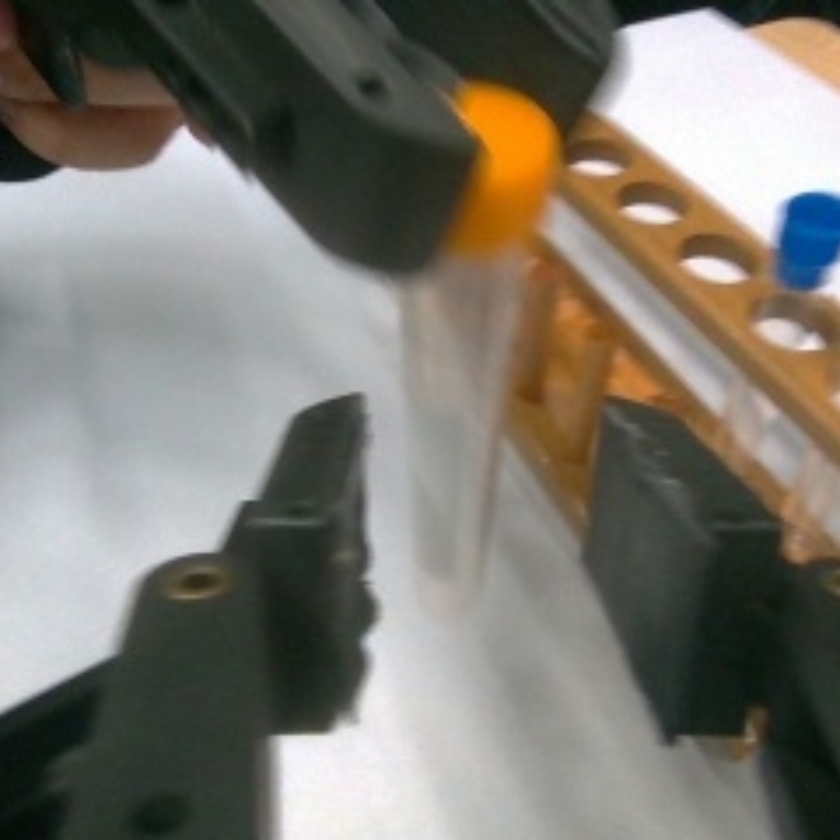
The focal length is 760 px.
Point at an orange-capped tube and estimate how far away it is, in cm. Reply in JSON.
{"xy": [460, 299], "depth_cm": 10.0}
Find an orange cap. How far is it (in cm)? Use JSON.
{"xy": [516, 166], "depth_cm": 8.3}
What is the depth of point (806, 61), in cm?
51.4
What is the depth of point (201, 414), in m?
0.300
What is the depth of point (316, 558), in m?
0.076
